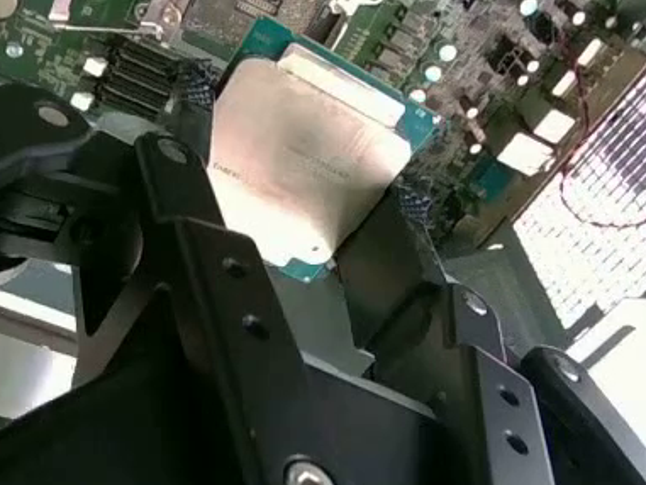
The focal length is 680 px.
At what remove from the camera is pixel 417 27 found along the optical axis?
0.321 metres

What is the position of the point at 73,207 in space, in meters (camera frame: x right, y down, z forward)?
(-0.038, -0.005, 0.099)

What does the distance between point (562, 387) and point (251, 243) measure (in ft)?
0.186

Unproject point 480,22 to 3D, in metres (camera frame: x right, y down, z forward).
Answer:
(0.075, -0.106, 0.329)

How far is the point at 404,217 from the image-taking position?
5.71 inches

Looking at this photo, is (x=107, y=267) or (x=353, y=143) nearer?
(x=107, y=267)

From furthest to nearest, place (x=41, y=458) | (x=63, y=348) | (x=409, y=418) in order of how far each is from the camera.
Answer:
(x=63, y=348)
(x=409, y=418)
(x=41, y=458)

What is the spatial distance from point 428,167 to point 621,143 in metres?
0.099

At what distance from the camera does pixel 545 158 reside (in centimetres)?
34.6

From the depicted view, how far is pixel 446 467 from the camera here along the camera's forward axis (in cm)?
8.7

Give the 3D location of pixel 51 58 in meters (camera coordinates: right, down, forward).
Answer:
(-0.135, -0.092, 0.319)

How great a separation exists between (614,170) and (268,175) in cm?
21.6

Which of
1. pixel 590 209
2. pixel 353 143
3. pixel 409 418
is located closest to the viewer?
pixel 409 418

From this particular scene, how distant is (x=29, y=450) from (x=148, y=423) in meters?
0.013

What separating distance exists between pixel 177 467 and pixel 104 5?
0.289 m

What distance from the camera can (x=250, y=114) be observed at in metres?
0.138

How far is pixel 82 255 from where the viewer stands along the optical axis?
0.104 meters

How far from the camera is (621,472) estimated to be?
0.101m

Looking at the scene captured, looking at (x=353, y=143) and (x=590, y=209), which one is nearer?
(x=353, y=143)

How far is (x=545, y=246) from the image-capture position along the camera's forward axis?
33.4cm

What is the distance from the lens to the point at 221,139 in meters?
0.141

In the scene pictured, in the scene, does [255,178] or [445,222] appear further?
[445,222]

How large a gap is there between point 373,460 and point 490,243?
0.300m
